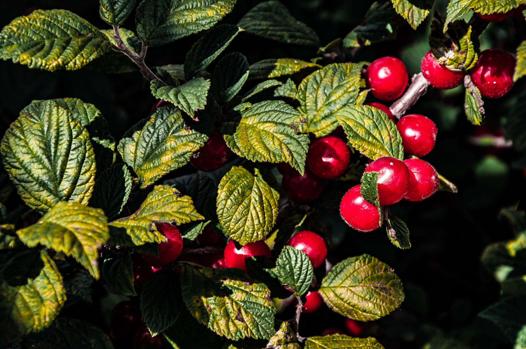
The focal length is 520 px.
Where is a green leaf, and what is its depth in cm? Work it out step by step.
Pixel: (228, 302)
Endpoints: (181, 277), (274, 330)
Apparent span = √((274 − 181)² + (330 − 277)²) = 107 px
Real span ≈ 2.8 cm
Depth = focal length × real span ÷ apparent span = 520 × 2.8 ÷ 107 = 13.6 cm
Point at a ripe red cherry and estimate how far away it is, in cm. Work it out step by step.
Pixel: (494, 72)
Endpoints: (488, 97), (498, 49)
Apparent span = √((498 − 488)² + (97 − 49)²) = 49 px
Real span ≈ 1.3 cm
Depth = focal length × real span ÷ apparent span = 520 × 1.3 ÷ 49 = 13.8 cm
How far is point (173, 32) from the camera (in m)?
0.133
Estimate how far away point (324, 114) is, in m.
0.152
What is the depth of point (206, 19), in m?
0.134
